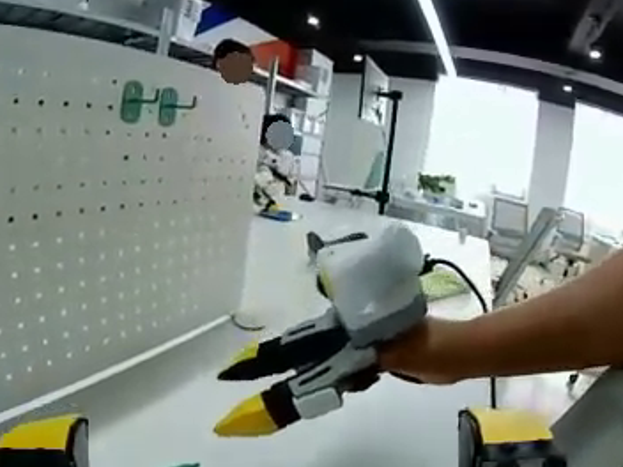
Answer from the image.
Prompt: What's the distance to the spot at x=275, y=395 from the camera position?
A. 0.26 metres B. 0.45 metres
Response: A.

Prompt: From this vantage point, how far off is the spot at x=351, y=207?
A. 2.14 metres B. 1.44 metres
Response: A.

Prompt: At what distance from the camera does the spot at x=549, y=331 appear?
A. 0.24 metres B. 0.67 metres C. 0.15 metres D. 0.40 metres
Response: A.

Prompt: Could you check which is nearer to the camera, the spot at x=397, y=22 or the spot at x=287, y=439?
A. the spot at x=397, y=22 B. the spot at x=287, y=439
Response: B.

